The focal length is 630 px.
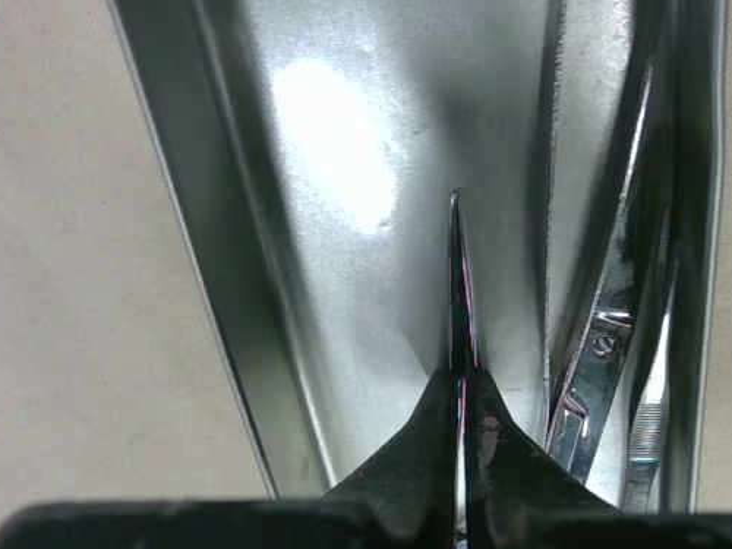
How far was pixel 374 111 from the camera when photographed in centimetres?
12.7

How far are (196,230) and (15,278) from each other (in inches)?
2.17

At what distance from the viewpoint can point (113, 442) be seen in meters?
0.175

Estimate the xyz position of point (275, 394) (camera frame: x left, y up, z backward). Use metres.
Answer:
(0.020, -0.028, -0.151)

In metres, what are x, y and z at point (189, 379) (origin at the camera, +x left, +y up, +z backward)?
(0.042, -0.026, -0.162)

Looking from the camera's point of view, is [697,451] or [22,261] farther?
[22,261]

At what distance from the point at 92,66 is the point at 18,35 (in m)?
0.014

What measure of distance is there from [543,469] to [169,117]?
0.299 ft

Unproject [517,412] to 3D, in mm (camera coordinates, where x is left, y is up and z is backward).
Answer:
(-37, -33, -149)

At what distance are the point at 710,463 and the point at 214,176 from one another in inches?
5.20

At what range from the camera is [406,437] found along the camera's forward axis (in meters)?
0.101

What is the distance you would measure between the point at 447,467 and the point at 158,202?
0.088 metres

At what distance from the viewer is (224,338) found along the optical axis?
0.457 ft

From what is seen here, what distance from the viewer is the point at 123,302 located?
0.512 ft

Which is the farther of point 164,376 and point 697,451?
point 164,376

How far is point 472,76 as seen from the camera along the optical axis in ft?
0.393

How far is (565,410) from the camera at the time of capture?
14.5 cm

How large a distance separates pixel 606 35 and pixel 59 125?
0.109m

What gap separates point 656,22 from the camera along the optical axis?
10.9 centimetres

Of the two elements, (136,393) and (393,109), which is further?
(136,393)

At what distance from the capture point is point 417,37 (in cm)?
11.9
